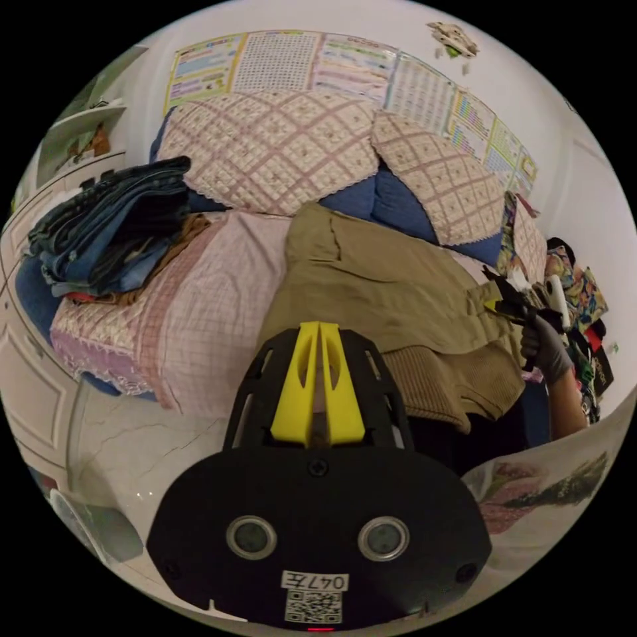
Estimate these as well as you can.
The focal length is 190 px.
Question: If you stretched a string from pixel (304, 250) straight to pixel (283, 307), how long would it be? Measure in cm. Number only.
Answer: 48.7

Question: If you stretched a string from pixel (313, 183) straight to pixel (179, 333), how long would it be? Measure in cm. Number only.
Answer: 146.9

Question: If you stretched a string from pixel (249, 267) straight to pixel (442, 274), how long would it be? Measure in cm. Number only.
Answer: 139.6

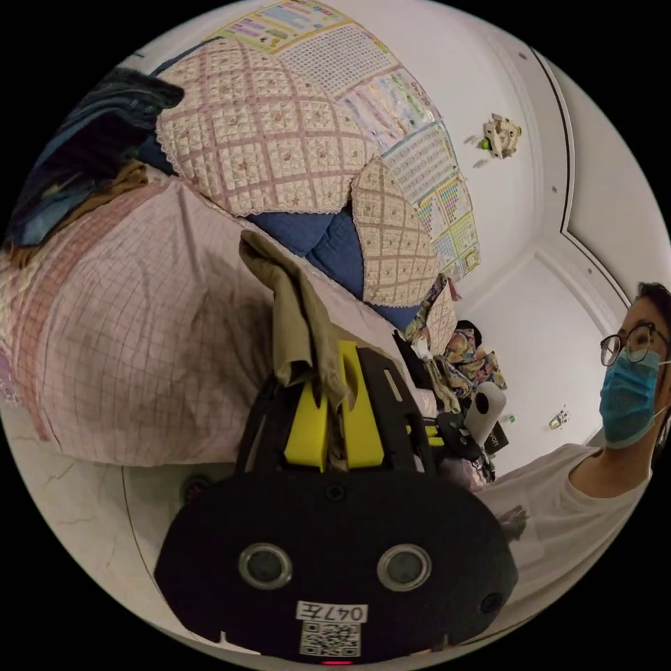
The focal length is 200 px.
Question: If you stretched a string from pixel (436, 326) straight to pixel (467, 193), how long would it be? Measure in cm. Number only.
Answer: 271.1

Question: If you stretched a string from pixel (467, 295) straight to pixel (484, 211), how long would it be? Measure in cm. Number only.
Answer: 268.5

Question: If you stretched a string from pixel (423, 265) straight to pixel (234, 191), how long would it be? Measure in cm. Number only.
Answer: 251.0

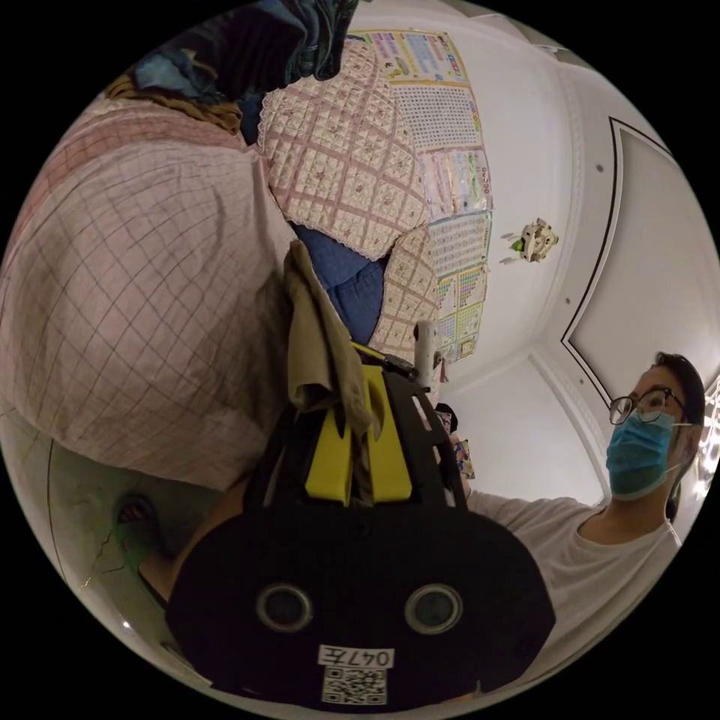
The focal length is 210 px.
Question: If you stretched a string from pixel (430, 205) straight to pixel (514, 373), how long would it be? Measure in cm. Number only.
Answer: 594.4

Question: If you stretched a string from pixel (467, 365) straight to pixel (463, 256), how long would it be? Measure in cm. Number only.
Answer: 360.0

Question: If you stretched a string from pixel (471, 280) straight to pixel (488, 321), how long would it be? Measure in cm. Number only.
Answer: 151.5

